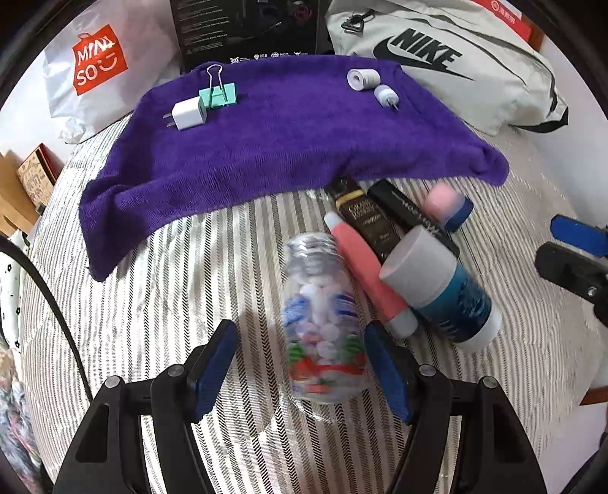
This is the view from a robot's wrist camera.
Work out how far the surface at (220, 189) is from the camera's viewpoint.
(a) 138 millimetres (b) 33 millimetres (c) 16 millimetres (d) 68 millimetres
(a)
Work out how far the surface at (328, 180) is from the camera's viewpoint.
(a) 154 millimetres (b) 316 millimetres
(a)
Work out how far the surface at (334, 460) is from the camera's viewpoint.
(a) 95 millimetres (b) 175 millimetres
(a)
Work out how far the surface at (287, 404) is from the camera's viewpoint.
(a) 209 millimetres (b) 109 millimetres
(b)
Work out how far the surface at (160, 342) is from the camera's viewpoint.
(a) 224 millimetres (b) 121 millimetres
(b)
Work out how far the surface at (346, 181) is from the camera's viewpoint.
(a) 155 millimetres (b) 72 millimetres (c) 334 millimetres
(a)
